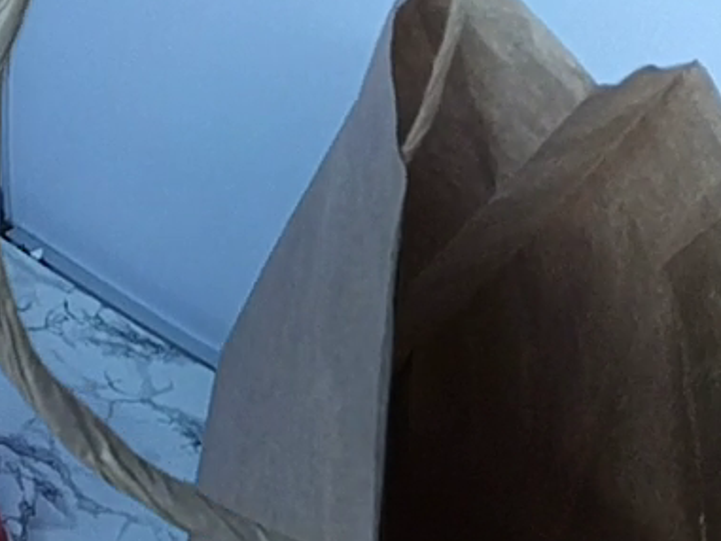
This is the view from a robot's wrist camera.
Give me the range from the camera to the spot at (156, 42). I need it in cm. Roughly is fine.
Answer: ~55 cm
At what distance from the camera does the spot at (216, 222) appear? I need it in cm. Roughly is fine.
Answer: ~62 cm
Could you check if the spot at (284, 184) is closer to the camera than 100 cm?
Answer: Yes
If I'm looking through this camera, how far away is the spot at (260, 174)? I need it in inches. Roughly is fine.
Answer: ~22 in
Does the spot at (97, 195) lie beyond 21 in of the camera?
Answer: Yes
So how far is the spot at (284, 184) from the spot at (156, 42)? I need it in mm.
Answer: ~180 mm
